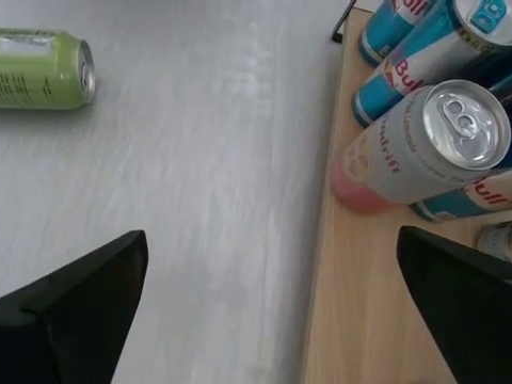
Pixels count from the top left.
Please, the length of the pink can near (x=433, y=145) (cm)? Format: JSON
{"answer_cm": 13}
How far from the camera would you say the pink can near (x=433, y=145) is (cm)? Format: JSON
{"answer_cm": 19}
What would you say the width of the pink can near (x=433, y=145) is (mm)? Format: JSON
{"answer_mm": 62}
